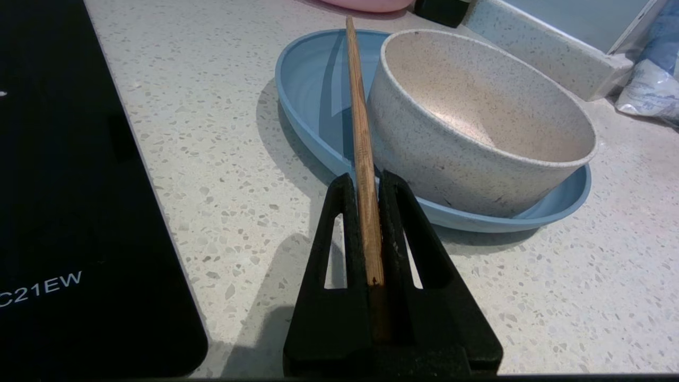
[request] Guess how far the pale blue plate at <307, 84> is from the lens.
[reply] 23.1 cm
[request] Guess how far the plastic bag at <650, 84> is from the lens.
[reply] 35.9 cm
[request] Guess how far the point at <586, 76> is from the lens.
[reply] 38.3 cm
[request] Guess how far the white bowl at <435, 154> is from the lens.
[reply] 14.3 cm
